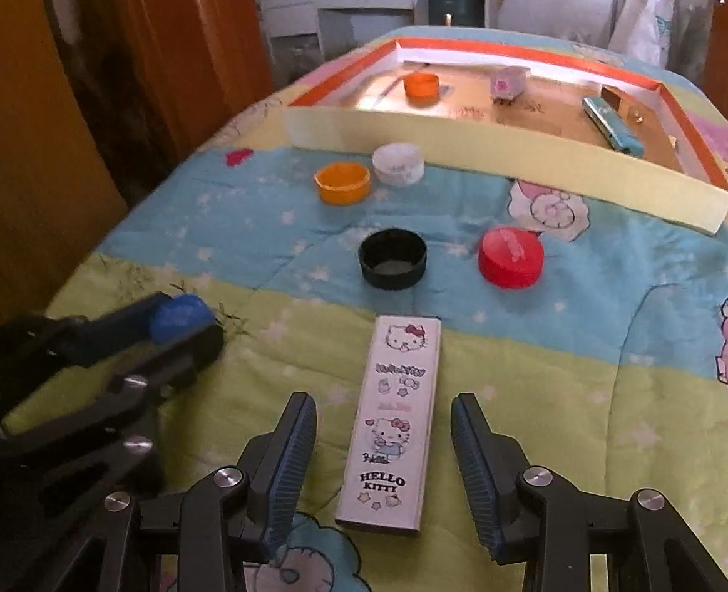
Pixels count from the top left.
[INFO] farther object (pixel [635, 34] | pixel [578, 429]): pixel [635, 34]
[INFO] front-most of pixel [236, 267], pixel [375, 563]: pixel [375, 563]
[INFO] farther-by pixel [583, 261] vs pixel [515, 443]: 2.8 inches
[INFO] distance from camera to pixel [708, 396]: 4.2 inches
